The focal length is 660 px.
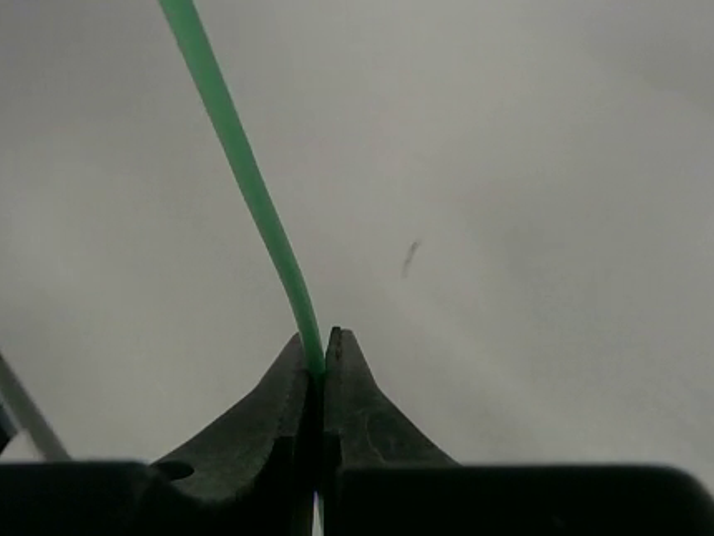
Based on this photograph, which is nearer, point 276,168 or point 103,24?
point 276,168

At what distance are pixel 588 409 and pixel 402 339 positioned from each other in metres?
0.07

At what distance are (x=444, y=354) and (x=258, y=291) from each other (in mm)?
87

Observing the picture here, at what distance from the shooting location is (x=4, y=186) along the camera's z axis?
368 mm

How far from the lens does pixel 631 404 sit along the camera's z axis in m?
0.21

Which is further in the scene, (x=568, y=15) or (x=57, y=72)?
(x=57, y=72)

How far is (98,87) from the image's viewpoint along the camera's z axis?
34.0 cm

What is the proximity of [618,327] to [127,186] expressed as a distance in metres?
0.23

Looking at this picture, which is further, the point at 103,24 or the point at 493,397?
the point at 103,24

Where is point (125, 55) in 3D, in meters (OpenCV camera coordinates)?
(-0.119, -0.109, 0.333)

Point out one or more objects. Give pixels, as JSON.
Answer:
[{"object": "cable", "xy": [224, 121]}]

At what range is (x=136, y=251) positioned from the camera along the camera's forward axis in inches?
12.37

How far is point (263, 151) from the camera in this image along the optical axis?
28.5cm

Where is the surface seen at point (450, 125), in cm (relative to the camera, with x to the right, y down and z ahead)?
(3.5, -5.3, 24.6)

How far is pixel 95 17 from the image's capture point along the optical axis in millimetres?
348

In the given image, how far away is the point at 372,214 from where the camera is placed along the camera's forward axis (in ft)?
0.84

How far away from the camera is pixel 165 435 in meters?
0.29

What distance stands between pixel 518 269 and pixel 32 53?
1.006 ft
